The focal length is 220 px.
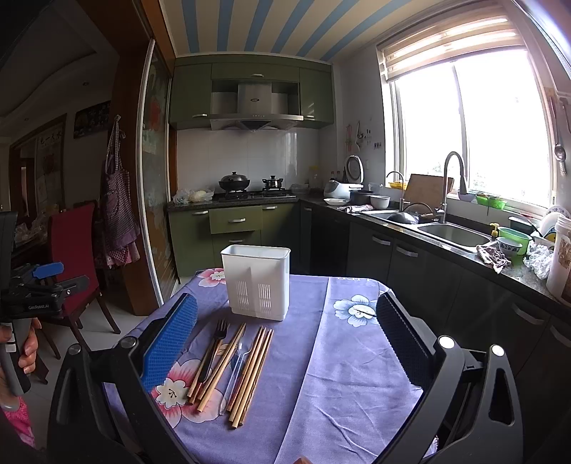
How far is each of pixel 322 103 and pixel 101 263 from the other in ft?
9.083

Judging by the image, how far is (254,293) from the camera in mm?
462

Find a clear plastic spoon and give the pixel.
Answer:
(234, 375)

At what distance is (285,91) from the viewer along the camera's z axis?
222.4 cm

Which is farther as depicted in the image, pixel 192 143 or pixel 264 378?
pixel 192 143

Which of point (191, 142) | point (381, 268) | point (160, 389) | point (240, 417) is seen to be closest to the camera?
point (240, 417)

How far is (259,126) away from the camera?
212.7 centimetres

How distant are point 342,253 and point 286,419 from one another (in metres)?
1.276

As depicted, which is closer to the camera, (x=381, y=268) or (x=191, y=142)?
(x=381, y=268)

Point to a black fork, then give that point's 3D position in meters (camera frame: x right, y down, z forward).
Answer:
[213,348], at (-0.137, 0.222, 0.378)

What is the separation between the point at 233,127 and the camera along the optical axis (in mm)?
2199

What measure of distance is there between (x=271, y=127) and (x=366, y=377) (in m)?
2.491

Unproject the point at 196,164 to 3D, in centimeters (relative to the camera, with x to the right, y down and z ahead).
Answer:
(-97.3, -80.2, 224.6)

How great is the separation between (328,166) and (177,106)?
1.771 m

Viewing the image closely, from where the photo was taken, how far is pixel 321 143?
251.7 centimetres

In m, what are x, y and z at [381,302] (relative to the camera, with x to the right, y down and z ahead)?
(0.052, 0.036, 0.105)

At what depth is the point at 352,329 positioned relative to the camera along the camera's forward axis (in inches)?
16.81

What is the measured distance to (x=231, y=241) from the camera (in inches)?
79.94

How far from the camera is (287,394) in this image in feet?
0.921
